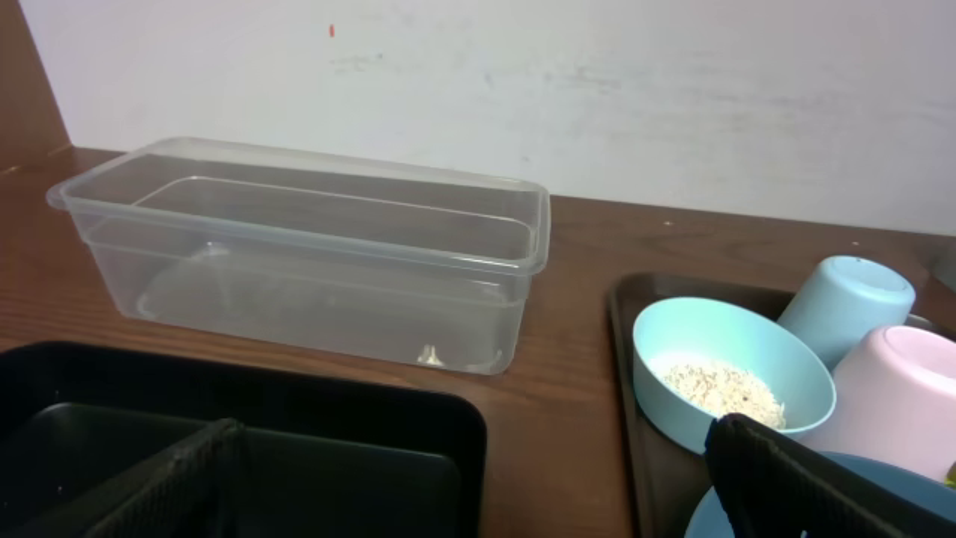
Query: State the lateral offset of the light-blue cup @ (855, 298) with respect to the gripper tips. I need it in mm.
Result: right 246 millimeters
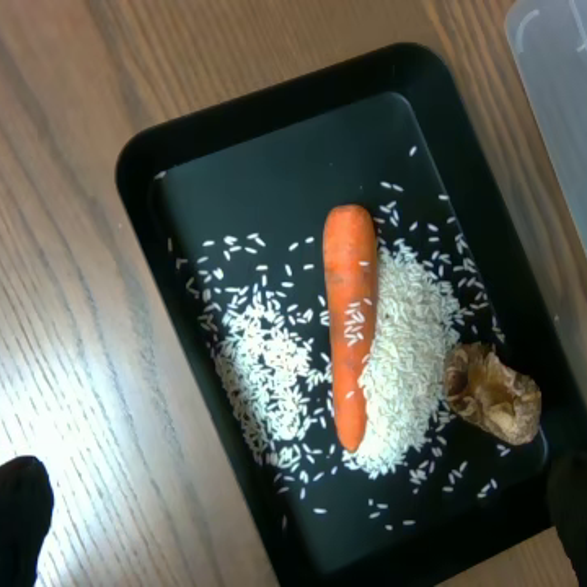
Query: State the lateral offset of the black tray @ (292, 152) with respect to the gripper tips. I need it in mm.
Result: left 6 millimeters
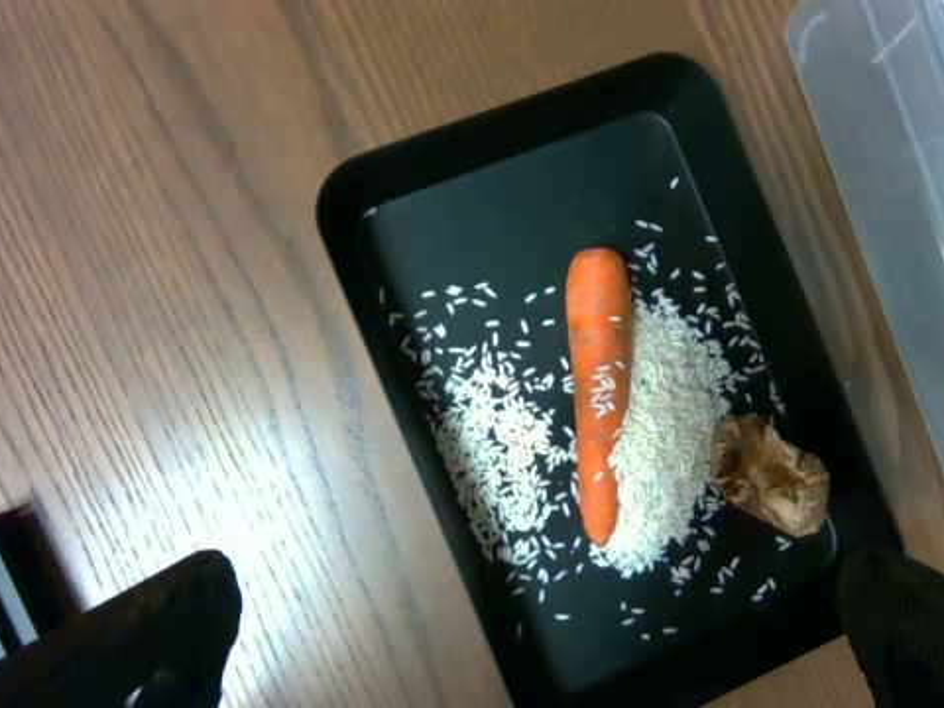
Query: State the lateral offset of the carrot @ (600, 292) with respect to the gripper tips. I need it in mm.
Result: right 27 millimeters
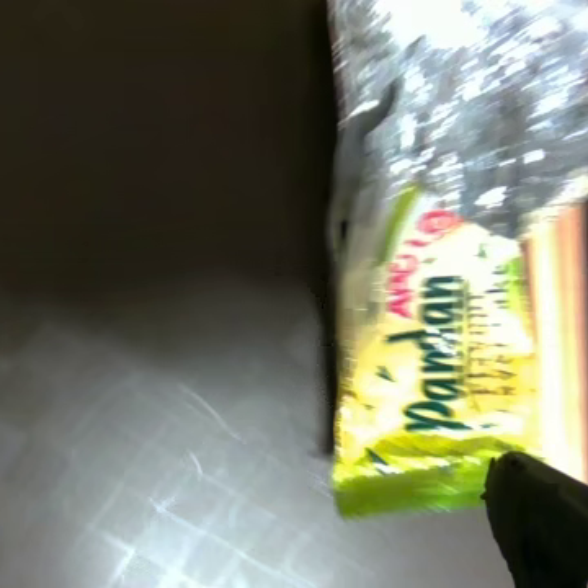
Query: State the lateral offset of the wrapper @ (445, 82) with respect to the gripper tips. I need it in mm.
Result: right 48 millimeters
